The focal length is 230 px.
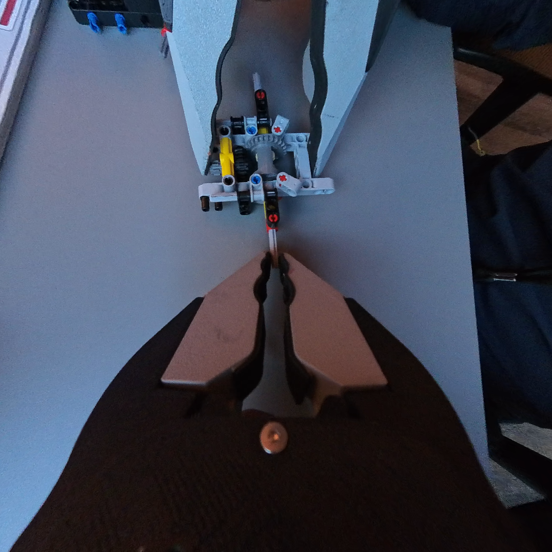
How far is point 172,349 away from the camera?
0.241 ft

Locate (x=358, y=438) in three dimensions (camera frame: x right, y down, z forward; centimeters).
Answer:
(1.8, 3.5, 5.0)

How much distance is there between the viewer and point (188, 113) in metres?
0.123

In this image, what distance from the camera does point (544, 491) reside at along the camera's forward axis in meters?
0.273

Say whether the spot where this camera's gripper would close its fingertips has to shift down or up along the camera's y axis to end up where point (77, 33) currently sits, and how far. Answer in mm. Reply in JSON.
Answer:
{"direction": "up", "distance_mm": 144}

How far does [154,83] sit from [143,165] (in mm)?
61

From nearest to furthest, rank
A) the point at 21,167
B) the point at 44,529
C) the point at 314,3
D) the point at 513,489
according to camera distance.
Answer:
1. the point at 44,529
2. the point at 314,3
3. the point at 21,167
4. the point at 513,489

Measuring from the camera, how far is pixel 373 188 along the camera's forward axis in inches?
7.25

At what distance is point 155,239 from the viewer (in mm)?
143

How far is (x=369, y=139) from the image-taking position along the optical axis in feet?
0.626

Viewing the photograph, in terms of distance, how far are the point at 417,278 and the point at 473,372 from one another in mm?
82

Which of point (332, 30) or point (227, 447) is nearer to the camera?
point (227, 447)

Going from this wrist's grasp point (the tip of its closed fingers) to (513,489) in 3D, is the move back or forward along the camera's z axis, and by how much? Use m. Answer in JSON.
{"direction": "forward", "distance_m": 0.762}

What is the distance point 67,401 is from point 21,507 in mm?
47

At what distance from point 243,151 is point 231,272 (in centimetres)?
7.6

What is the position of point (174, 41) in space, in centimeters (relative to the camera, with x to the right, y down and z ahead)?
(-4.4, -10.1, 10.0)

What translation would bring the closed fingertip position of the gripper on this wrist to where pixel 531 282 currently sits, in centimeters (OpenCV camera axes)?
(21.8, 2.1, 4.5)

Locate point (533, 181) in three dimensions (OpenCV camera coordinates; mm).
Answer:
(246, -90, 221)

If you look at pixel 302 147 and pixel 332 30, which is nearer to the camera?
pixel 332 30

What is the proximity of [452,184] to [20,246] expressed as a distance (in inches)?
12.23

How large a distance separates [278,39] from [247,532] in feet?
0.905

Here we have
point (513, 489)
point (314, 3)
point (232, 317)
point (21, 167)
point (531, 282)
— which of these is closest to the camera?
point (232, 317)

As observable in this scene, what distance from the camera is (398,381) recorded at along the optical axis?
0.065m

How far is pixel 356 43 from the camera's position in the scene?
0.110m

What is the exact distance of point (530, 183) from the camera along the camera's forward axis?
0.221 meters

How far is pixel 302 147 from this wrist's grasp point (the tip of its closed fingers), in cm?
7.4

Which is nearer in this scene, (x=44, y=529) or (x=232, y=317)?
(x=44, y=529)
